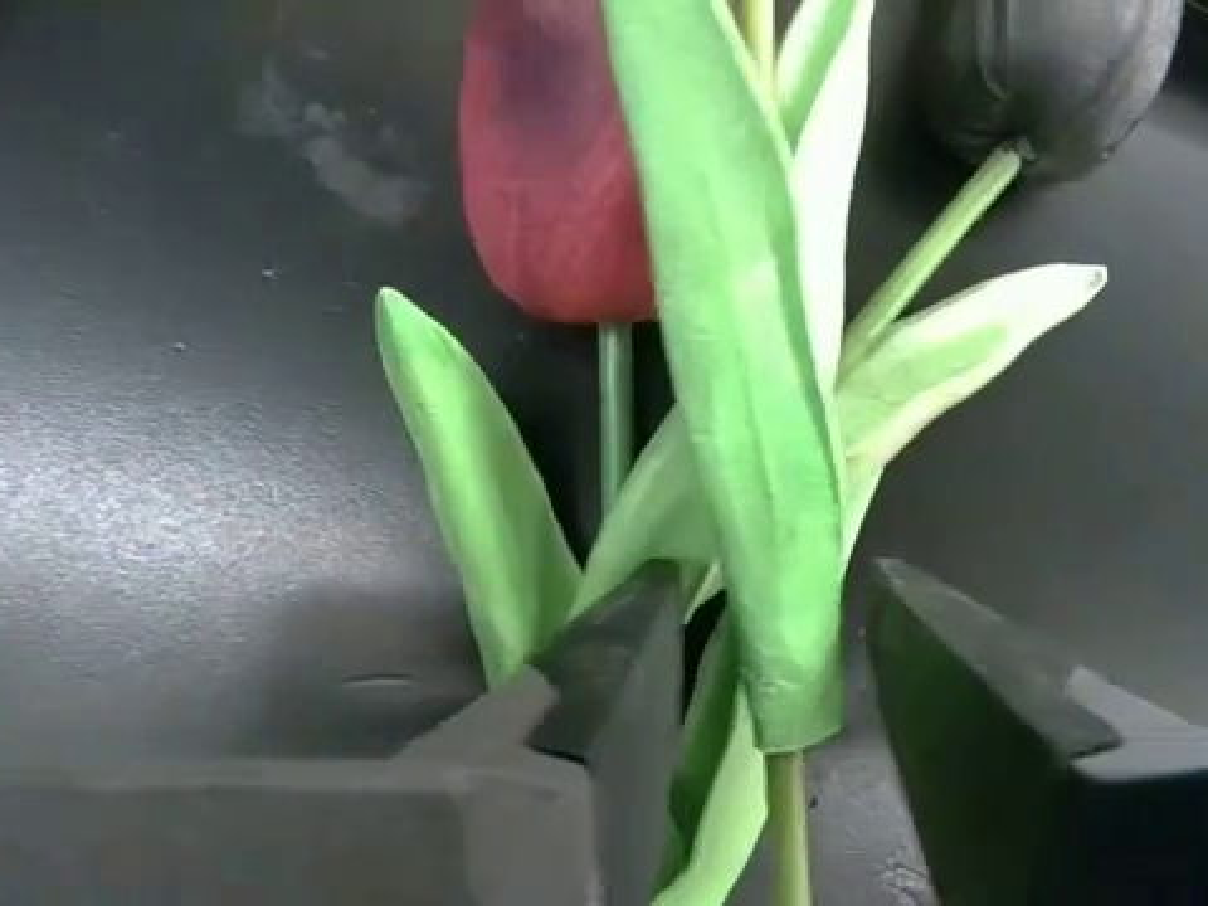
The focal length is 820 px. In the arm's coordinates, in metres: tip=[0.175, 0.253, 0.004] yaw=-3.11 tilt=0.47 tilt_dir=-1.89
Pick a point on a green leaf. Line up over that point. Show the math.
Green leaf: pixel (743, 406)
Going straight down, the gripper lands at: (785, 601)
Offset right in the image ≈ -0.009 m
Offset up in the image ≈ 0.022 m
Image right, in the arm's axes = (cos(yaw), sin(yaw)) = (cos(-3.11), sin(-3.11)) = (-1.000, -0.032)
Image up, in the arm's axes = (-sin(yaw), cos(yaw)) = (0.032, -1.000)
Move = offset right · image right + offset up · image up = -0.009 · (-1.000, -0.032) + 0.022 · (0.032, -1.000) = (0.010, -0.022) m
Target = tip + move = (0.175, 0.253) + (0.010, -0.022) = (0.185, 0.231) m
Length of the move = √(0.010² + (-0.022)²) = 0.024 m
Already lined up (within 0.02 m)? 0.024 ≥ 0.02, so no
